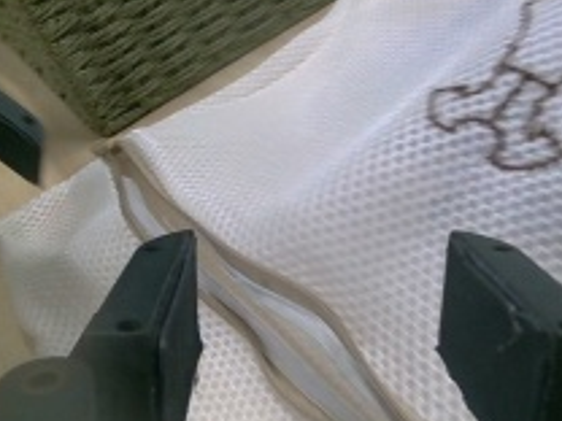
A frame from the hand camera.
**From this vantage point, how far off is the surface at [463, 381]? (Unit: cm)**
Roughly 9.3 centimeters from the viewpoint.

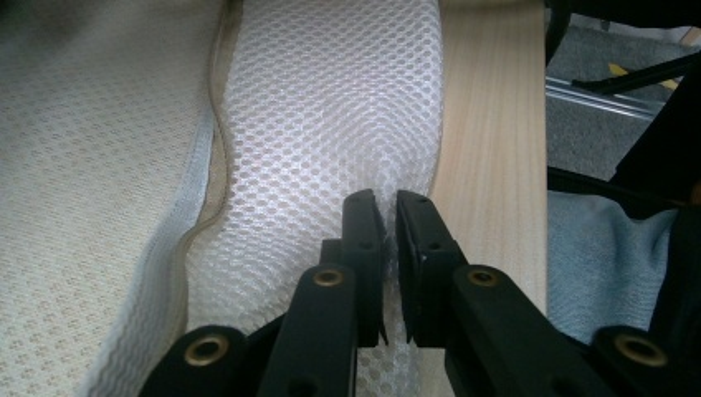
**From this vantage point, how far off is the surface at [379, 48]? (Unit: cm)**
Roughly 13.9 centimeters from the viewpoint.

